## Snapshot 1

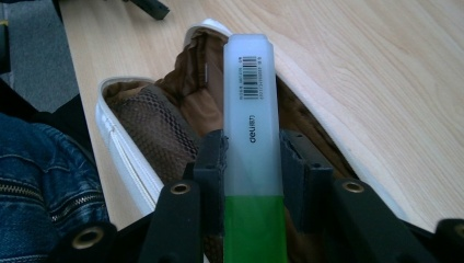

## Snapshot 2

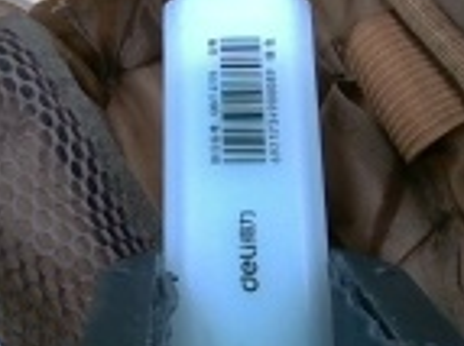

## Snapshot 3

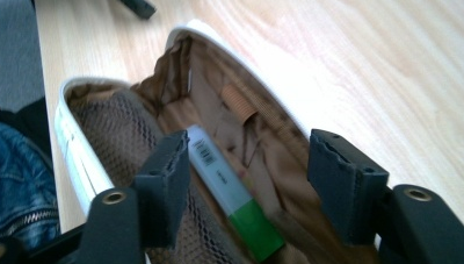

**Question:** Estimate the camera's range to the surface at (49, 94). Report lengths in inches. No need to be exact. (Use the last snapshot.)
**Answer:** 10 in.

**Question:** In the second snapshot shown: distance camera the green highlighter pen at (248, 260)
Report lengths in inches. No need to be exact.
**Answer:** 4 in.

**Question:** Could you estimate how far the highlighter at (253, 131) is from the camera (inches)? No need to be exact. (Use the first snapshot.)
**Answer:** 4 in.

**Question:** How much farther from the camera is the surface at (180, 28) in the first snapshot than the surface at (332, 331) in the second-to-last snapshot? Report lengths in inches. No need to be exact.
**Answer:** 8 in.

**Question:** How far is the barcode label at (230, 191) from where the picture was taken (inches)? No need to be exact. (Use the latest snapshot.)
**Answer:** 8 in.

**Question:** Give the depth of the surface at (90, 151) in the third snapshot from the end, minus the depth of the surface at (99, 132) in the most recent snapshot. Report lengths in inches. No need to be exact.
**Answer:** 6 in.

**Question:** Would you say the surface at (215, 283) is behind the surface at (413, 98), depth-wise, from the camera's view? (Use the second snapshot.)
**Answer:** No.

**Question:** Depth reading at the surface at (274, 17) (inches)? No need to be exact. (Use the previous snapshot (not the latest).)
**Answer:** 5 in.

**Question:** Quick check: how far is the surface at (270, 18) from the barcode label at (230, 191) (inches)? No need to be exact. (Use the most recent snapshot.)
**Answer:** 8 in.

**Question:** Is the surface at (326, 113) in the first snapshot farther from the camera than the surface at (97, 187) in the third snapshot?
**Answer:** Yes.

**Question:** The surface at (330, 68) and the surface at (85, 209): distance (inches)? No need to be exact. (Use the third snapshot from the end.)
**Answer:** 12 in.

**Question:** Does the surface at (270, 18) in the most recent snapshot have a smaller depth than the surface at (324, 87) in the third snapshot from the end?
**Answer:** No.

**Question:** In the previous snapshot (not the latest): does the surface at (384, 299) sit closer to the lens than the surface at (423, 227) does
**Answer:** Yes.

